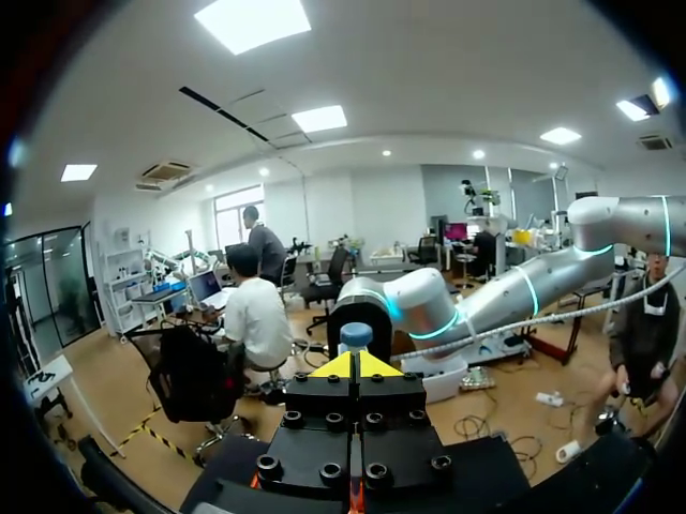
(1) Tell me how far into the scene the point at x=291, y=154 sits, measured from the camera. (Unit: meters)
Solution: The point at x=291, y=154 sits about 3.280 meters away.
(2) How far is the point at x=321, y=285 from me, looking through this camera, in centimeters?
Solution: Depth: 285.6 centimeters.
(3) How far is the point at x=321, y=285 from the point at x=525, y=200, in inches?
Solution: Straight line: 210.4 inches.
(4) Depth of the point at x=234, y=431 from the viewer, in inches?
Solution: 44.0 inches or so.
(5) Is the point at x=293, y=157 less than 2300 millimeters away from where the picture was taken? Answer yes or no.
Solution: No.
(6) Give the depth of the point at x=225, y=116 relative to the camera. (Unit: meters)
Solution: Its depth is about 1.747 meters.
